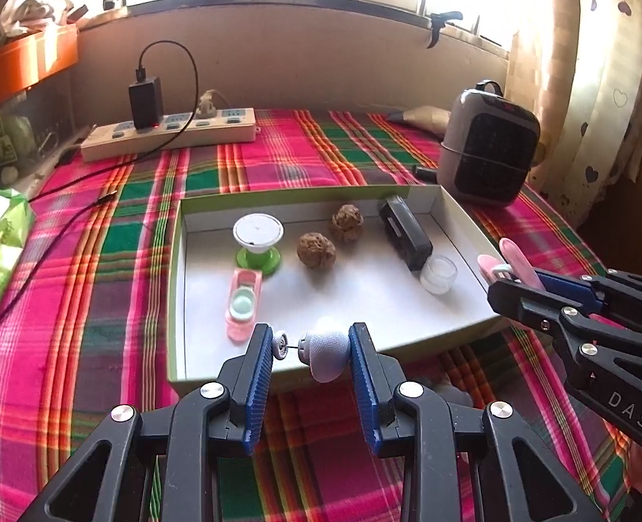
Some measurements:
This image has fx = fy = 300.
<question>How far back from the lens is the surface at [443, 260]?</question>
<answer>0.225 meters</answer>
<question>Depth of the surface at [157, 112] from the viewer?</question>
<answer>0.322 meters</answer>
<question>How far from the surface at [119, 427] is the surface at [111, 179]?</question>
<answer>0.330 meters</answer>
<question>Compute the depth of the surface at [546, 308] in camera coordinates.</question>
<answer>0.108 meters</answer>
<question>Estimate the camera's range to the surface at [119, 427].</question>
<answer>0.056 meters</answer>
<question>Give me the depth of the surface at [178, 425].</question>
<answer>0.061 meters</answer>
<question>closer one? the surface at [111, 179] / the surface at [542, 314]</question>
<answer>The surface at [542, 314]</answer>
